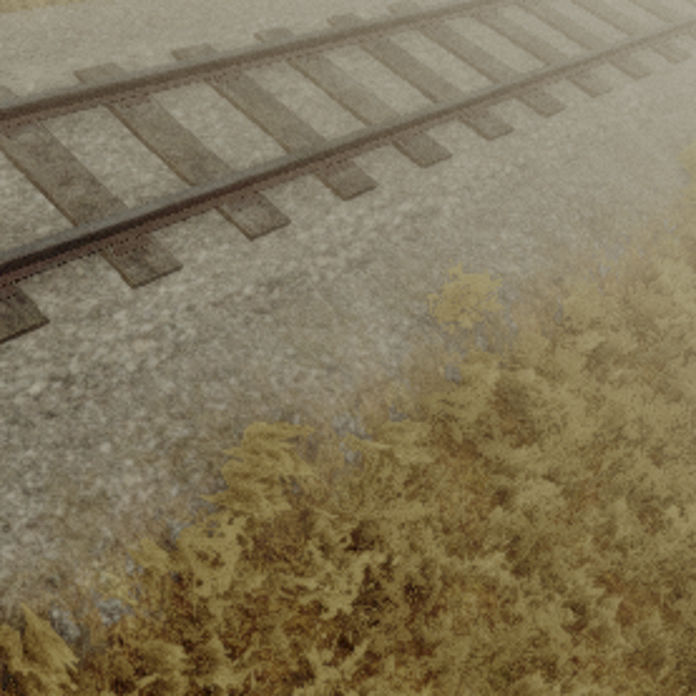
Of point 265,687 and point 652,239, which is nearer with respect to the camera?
point 265,687

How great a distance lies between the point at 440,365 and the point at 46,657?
11.5 ft

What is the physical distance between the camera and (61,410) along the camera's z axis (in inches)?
195

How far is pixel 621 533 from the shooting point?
5.90 m

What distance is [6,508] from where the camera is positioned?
4461 millimetres

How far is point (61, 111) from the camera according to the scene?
6.57 meters

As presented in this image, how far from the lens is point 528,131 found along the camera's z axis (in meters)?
8.61

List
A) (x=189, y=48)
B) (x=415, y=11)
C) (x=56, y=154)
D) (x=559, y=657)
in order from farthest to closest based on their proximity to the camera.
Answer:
(x=415, y=11)
(x=189, y=48)
(x=56, y=154)
(x=559, y=657)

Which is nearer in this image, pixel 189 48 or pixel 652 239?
pixel 189 48

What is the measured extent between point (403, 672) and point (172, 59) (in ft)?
19.3

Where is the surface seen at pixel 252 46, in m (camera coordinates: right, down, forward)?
(-0.96, -2.99, 7.81)

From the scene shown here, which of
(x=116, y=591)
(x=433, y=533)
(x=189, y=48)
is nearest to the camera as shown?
(x=116, y=591)

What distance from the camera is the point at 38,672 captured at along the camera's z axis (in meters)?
3.92

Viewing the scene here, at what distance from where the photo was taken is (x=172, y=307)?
18.4 feet

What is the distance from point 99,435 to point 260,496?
107 centimetres

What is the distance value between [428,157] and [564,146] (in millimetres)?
1954

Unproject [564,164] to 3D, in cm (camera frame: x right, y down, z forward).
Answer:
(230, -198, 864)

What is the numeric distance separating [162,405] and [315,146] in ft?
9.51

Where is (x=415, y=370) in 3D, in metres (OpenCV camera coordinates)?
(0.51, 0.16, 6.17)

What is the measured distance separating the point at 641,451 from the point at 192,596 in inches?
157

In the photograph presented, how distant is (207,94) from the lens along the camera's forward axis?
294 inches

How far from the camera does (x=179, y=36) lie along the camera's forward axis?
810 cm

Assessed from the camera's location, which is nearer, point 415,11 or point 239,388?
point 239,388
